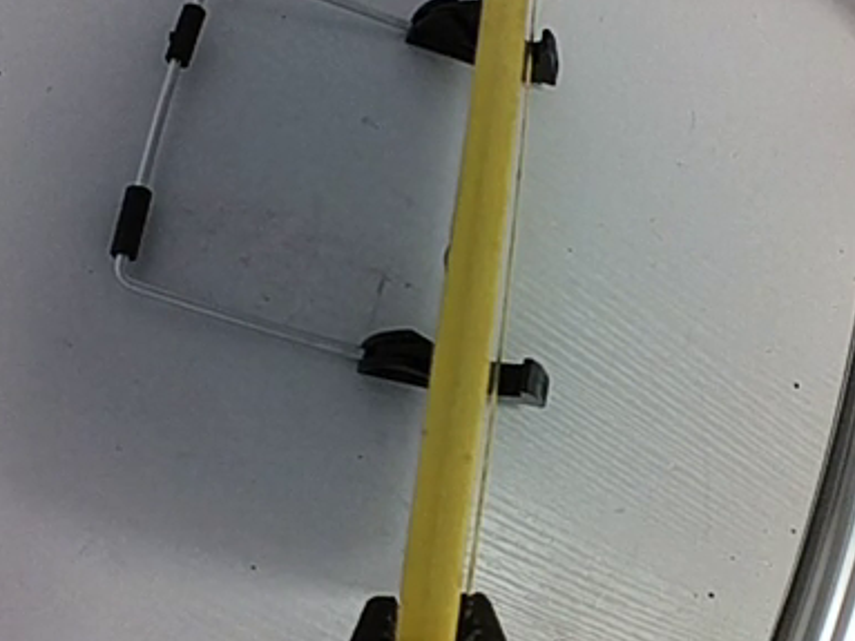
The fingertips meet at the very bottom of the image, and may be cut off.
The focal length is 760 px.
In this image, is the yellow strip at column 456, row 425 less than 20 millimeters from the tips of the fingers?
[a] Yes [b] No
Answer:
b
